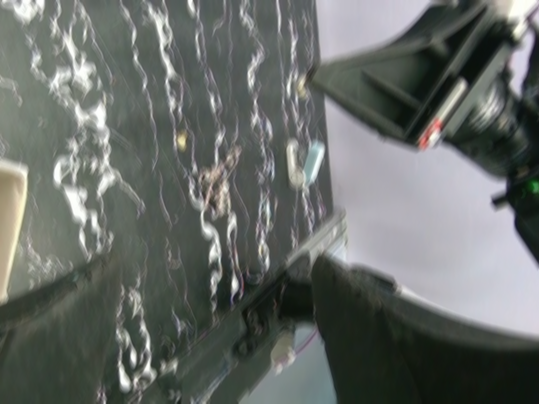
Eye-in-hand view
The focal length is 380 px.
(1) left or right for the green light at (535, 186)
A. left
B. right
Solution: B
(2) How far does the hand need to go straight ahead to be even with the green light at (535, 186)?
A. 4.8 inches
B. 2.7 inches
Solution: A
